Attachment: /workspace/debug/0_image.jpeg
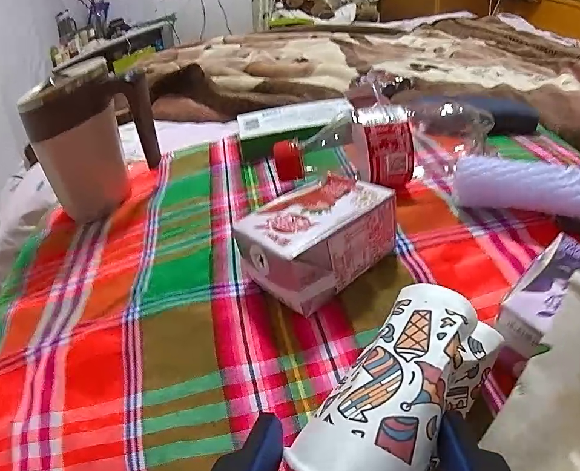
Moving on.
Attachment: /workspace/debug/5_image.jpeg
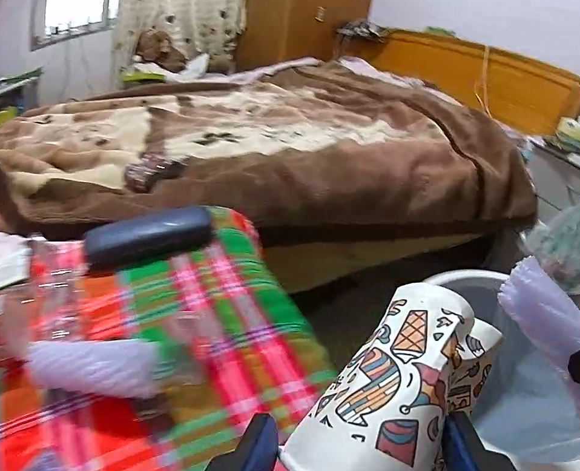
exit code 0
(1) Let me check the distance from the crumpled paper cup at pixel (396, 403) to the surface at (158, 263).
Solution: I'd say 31.1 cm.
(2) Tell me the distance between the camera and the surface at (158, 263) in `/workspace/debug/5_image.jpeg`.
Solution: The surface at (158, 263) in `/workspace/debug/5_image.jpeg` sits about 35.6 cm away.
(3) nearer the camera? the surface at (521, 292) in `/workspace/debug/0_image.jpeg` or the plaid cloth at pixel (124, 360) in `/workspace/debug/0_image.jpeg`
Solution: It's the surface at (521, 292) in `/workspace/debug/0_image.jpeg`.
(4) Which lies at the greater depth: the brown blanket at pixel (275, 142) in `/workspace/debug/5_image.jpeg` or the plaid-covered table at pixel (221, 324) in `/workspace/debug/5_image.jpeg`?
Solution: Farther: the brown blanket
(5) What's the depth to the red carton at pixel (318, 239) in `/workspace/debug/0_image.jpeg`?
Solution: Around 16.1 cm.
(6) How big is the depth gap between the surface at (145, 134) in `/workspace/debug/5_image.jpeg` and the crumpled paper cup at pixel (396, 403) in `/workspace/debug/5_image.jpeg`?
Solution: Looks like 88.7 cm.
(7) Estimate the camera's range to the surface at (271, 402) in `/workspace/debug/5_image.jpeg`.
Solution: I'd estimate 22.4 cm.
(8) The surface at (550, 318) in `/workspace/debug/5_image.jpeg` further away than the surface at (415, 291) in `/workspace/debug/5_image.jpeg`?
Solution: Yes
